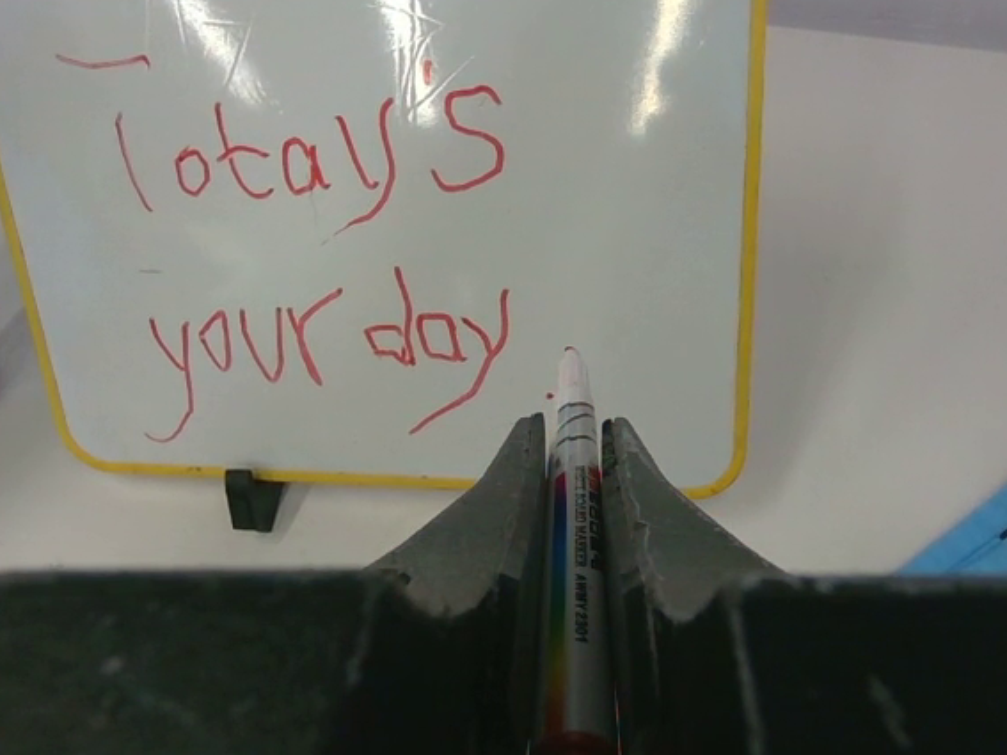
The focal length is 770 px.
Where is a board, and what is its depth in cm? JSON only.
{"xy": [375, 137], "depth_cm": 32.8}
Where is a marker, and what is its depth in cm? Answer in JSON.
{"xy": [569, 667], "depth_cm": 8.9}
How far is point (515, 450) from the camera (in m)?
0.122
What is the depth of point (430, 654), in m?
0.046
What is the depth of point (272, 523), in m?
0.390
